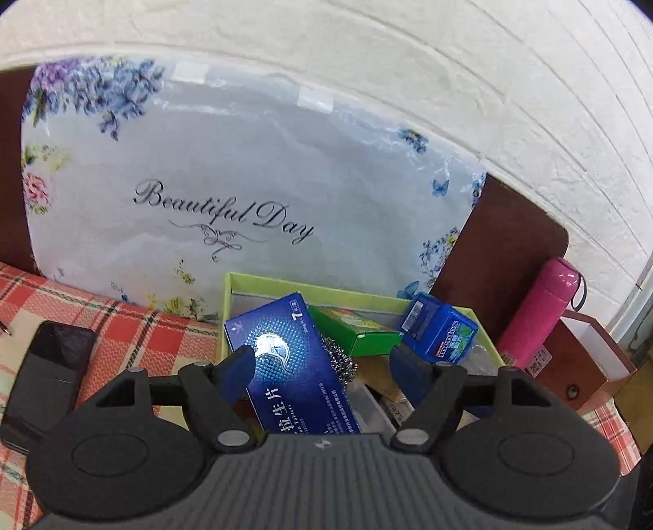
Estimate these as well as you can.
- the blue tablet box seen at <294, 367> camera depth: 181 mm
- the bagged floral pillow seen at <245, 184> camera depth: 247 mm
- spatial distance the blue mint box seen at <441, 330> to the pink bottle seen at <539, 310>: 203 mm
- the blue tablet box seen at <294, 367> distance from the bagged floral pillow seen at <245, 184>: 158 mm
